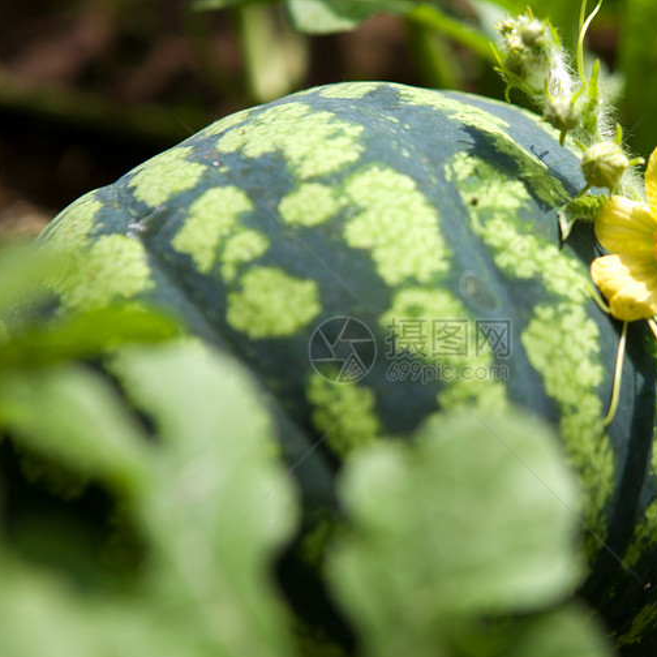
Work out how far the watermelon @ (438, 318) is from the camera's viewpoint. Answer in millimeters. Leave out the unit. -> 336
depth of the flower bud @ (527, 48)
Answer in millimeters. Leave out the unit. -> 364
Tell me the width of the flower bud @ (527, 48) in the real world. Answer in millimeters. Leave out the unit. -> 14
